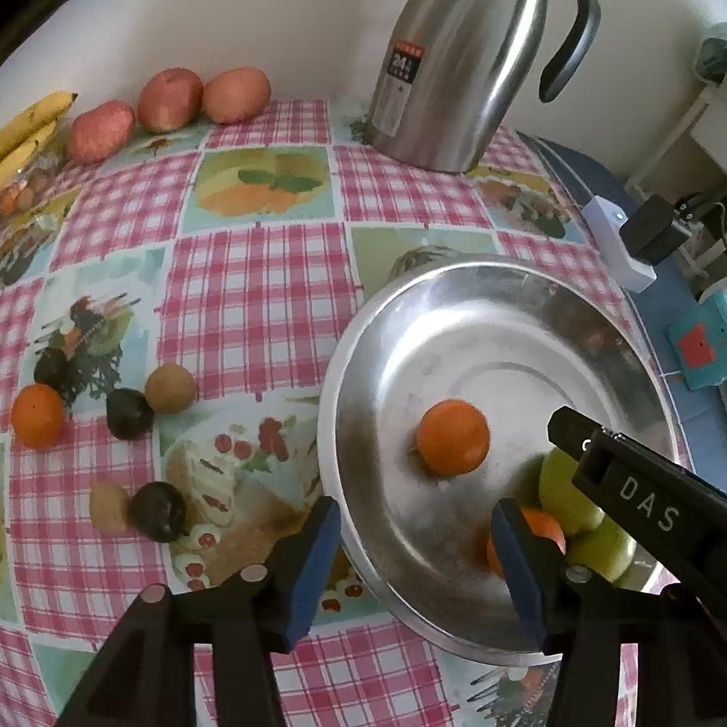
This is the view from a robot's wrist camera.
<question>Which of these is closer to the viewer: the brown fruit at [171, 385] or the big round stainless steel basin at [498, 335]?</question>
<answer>The brown fruit.</answer>
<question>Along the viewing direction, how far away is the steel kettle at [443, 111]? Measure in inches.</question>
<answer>8.7 inches, roughly.</answer>
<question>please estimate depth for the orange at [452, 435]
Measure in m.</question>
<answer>Depth: 0.162 metres.</answer>
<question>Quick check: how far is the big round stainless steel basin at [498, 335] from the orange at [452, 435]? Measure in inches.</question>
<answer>Just about 3.7 inches.</answer>
